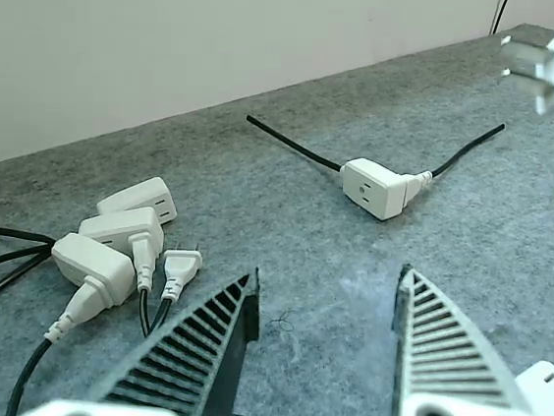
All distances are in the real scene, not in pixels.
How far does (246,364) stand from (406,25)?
479mm

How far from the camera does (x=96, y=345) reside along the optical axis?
9.42 inches

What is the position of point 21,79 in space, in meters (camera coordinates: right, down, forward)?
(-0.218, -0.109, 0.382)

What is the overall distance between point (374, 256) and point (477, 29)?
19.00 inches

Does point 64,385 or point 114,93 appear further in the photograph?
point 114,93

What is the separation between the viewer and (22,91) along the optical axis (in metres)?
0.387

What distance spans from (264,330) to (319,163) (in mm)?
175

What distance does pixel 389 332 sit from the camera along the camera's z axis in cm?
23.6

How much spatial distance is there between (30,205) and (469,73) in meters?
0.473

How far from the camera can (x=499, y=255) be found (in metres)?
0.279

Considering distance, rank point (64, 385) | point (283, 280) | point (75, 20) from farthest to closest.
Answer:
point (75, 20)
point (283, 280)
point (64, 385)

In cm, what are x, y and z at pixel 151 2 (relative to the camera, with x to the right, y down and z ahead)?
(-11.1, -18.3, 39.9)

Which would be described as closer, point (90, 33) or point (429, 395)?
point (429, 395)

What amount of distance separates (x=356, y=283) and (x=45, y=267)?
0.199 meters

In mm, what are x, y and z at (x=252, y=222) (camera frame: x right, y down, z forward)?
(-17, 11, 316)

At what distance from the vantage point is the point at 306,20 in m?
0.481

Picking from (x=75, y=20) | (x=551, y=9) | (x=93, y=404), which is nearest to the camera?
(x=93, y=404)

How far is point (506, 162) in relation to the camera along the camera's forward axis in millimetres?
363

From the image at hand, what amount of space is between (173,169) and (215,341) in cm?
29.1

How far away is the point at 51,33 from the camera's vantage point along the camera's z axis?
37.5cm

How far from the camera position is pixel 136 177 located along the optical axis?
14.59 inches

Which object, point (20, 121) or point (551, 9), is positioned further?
point (551, 9)

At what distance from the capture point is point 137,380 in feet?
0.291
